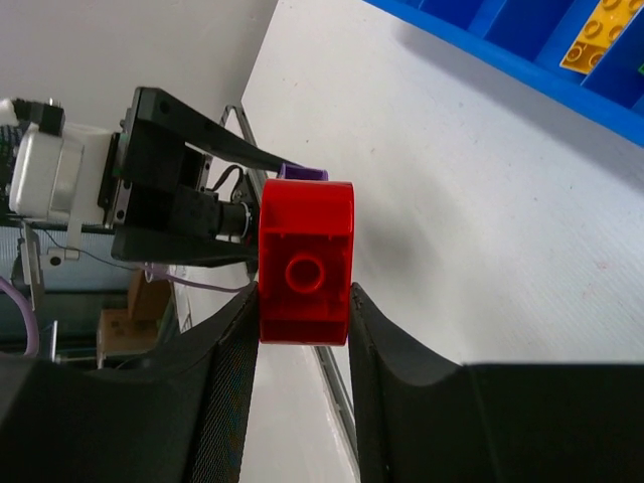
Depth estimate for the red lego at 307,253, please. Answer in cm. I'd say 13.4 centimeters.
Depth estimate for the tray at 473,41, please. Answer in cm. I'd say 24.1 centimeters.
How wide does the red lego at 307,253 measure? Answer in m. That'd be about 0.032 meters.
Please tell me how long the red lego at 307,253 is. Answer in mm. Estimated 57 millimeters.
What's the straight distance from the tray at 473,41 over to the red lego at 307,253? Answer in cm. Close to 19.5 centimeters.
